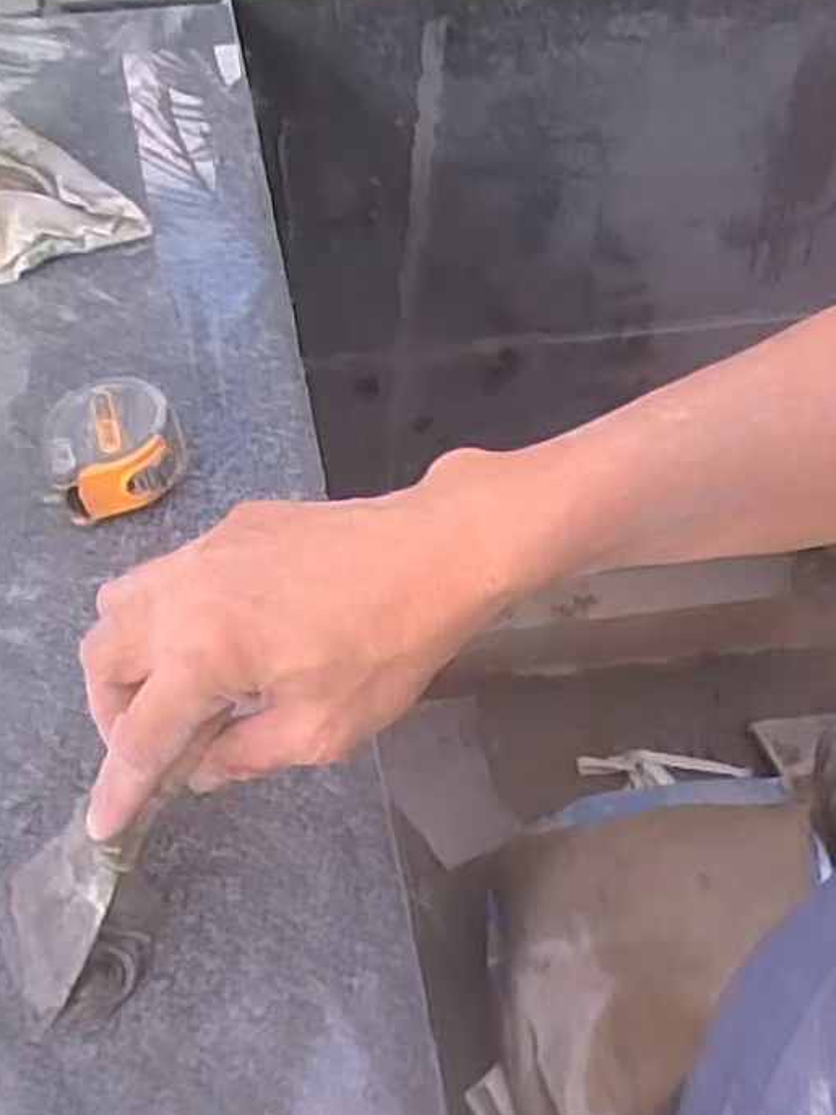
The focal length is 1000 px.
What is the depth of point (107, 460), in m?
0.503
